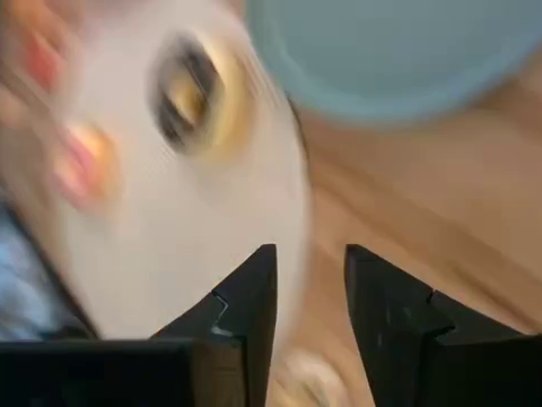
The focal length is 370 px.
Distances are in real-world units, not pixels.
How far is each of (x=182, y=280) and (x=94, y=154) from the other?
16.1cm

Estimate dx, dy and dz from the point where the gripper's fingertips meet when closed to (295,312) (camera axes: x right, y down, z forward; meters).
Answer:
(0.002, 0.053, 0.132)

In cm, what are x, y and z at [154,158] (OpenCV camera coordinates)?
(-9.8, -3.8, 31.1)

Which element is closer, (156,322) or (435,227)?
(435,227)

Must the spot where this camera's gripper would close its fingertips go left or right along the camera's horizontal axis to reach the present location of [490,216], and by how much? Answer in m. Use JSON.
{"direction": "right", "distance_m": 0.089}

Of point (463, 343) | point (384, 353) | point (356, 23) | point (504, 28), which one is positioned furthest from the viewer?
point (356, 23)

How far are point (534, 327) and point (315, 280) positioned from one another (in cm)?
11.4

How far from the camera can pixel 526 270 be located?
0.525 ft

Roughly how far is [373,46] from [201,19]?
0.446 feet

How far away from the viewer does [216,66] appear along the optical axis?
10.12 inches

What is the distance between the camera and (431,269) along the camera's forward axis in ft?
0.606

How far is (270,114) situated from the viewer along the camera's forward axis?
23.5 cm

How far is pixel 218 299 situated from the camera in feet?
0.234

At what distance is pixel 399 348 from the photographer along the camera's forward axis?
0.224ft

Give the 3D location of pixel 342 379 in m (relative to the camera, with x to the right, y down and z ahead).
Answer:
(0.045, 0.109, 0.224)

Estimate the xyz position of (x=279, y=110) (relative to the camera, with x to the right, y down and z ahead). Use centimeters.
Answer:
(0.6, -5.9, 23.1)

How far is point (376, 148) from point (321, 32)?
0.235 ft

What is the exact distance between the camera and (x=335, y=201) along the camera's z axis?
0.215 metres

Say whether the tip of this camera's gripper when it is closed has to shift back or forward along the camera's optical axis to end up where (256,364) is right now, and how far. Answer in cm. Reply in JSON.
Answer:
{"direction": "back", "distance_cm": 3.8}

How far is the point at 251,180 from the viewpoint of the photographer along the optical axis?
0.821 ft

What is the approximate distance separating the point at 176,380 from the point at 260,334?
0.040m

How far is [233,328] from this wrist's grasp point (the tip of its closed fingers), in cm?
5.2

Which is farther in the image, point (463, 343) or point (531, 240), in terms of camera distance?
point (531, 240)

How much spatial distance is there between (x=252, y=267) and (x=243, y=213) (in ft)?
0.559

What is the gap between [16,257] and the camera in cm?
51.8

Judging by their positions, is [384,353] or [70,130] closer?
[384,353]

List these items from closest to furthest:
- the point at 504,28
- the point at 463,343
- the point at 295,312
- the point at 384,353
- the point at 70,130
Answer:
the point at 463,343 < the point at 384,353 < the point at 504,28 < the point at 295,312 < the point at 70,130
